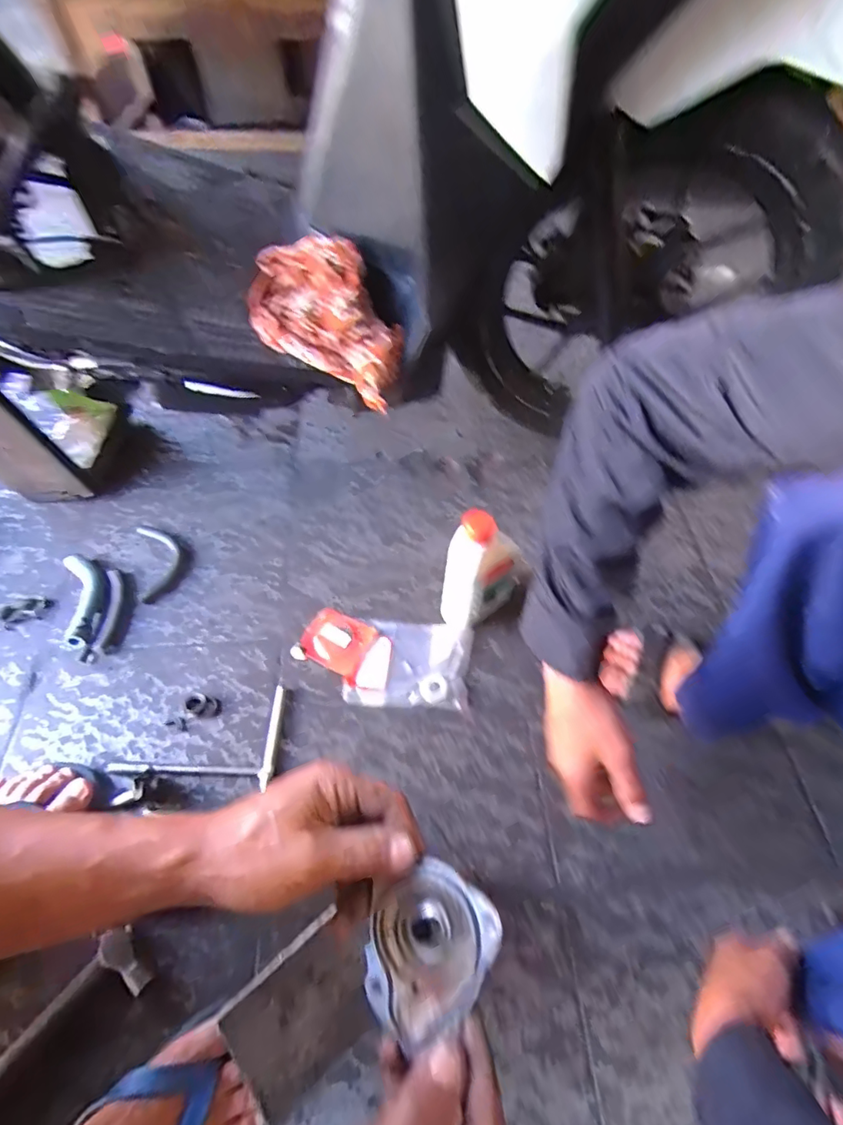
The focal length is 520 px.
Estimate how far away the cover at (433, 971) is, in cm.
29.2
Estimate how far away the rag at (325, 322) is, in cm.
54.8
